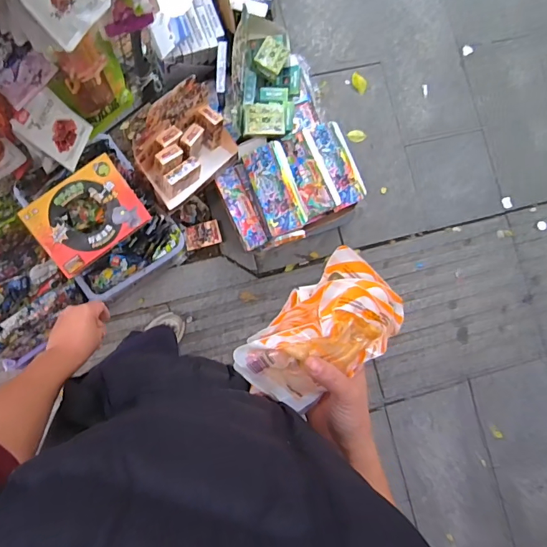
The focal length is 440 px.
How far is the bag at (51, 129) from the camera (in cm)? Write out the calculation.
Endpoints: (17, 111), (77, 163)
Actual size ≈ 18.1 cm
Apparent size = √((77 - 17)² + (163 - 111)²) = 79 px
Distance from the camera = focal length · actual size / apparent size = 440 · 18.1 / 79 = 100.8 cm
